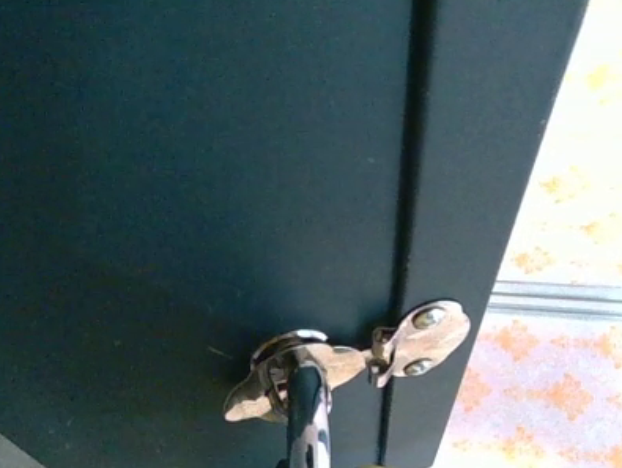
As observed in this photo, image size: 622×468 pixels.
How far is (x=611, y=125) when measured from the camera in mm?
575

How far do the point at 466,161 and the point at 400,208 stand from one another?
10 mm

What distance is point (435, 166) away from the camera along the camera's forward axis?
0.233 ft

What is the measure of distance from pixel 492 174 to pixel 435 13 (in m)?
0.025

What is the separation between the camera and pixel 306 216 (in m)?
0.076

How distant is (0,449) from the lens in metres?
0.165

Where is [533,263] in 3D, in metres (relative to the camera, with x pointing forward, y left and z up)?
(0.770, -0.276, -0.038)

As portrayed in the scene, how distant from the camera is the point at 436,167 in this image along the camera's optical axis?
71 millimetres

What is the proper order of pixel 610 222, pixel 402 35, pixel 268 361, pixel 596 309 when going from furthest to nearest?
pixel 596 309 > pixel 610 222 > pixel 268 361 > pixel 402 35

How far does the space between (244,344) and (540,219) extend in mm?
659

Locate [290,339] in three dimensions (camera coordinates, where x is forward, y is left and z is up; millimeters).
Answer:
(96, 3, -17)

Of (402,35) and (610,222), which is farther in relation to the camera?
(610,222)

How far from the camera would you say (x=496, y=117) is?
66 millimetres

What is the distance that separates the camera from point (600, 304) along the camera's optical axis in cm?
78.9

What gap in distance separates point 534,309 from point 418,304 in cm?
76.3

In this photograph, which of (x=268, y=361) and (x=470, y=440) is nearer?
(x=268, y=361)

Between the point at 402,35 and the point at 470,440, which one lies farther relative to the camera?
the point at 470,440

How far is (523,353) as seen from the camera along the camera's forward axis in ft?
2.568

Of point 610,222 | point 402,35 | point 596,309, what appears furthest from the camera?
point 596,309

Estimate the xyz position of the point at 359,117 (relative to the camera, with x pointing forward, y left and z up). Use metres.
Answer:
(0.064, -0.005, 0.012)

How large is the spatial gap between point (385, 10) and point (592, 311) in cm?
82.6

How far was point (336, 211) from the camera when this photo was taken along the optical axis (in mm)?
76
